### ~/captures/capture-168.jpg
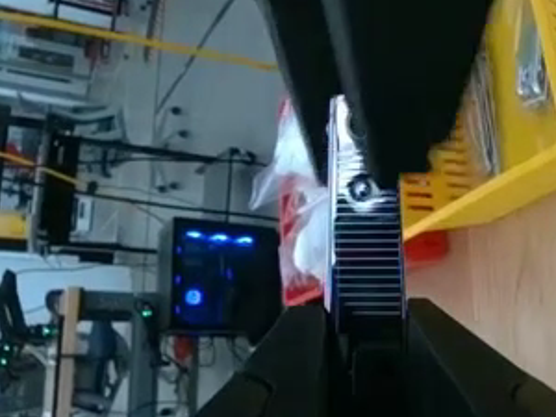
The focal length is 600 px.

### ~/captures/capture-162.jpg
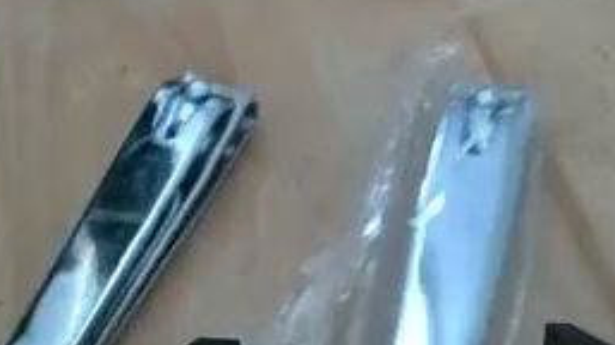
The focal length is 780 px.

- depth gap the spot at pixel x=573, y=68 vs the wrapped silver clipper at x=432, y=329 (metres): 0.03
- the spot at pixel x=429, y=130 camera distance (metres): 0.14
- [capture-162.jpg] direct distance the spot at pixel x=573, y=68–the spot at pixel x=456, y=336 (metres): 0.06
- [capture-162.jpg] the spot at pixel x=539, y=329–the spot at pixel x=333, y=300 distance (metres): 0.03
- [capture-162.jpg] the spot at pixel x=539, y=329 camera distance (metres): 0.12
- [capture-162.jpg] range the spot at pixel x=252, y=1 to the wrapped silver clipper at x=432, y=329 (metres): 0.08
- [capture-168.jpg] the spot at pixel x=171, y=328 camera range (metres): 2.44
